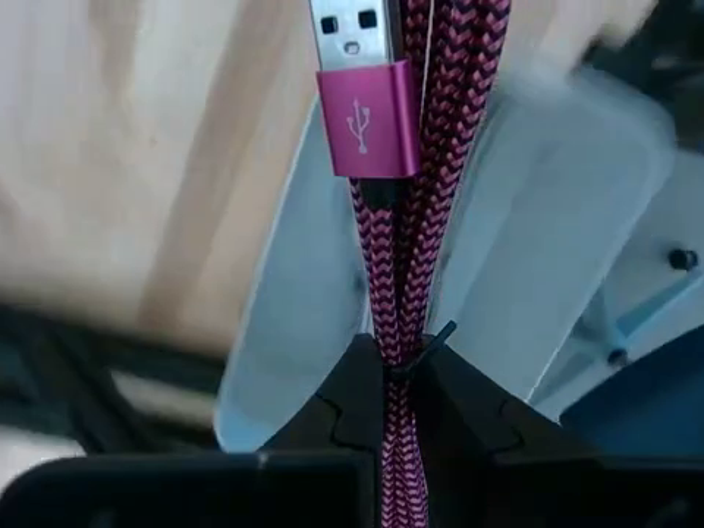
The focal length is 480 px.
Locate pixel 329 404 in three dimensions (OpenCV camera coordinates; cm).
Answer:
(-0.3, 2.1, 7.2)

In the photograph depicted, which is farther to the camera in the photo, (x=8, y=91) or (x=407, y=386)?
(x=8, y=91)

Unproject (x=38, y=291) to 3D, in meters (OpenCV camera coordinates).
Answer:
(-0.171, 0.015, 0.256)

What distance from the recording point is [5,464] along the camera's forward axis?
0.29 m

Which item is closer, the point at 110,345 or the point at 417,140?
the point at 417,140

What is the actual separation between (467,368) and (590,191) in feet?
0.54

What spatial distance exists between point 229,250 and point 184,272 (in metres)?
0.03

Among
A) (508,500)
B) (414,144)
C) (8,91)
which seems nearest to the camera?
(508,500)

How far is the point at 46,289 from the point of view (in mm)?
257

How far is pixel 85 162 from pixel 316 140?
11.5 centimetres

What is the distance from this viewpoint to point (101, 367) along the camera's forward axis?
0.845 feet

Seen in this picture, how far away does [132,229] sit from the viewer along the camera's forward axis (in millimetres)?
251

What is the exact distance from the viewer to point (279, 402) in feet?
0.78

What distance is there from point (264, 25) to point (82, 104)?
9.4 cm

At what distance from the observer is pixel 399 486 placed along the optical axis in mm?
98

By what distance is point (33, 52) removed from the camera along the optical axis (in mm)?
211

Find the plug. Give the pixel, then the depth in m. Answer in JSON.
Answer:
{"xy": [363, 88], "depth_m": 0.076}

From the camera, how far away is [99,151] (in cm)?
23.2
